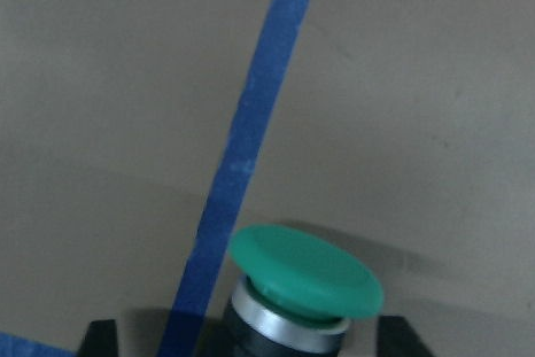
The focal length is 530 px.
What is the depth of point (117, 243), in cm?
16.4
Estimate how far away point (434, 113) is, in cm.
15.9
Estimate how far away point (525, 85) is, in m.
0.16
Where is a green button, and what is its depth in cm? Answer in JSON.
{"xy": [308, 278], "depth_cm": 13.8}
